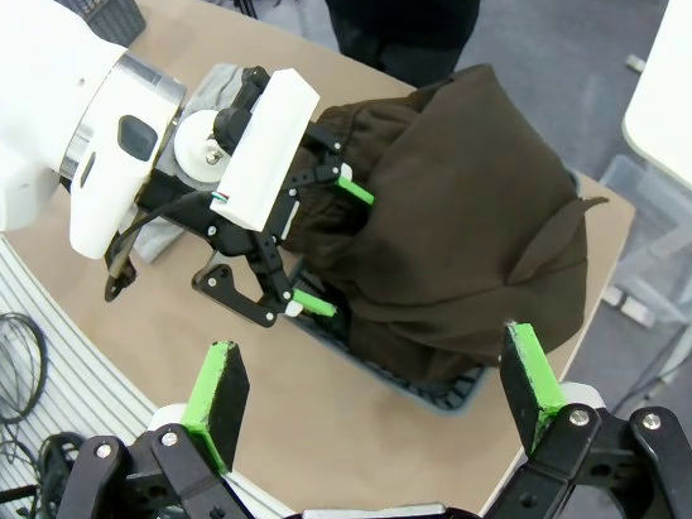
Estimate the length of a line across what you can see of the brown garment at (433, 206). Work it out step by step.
Physical size ≈ 27.4 cm
Endpoints: (401, 98), (479, 362)
Apparent size = √((479 − 401)² + (362 − 98)²) = 275 px
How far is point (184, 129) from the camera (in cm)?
21.8
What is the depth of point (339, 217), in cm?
41.4
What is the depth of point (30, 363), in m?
0.69
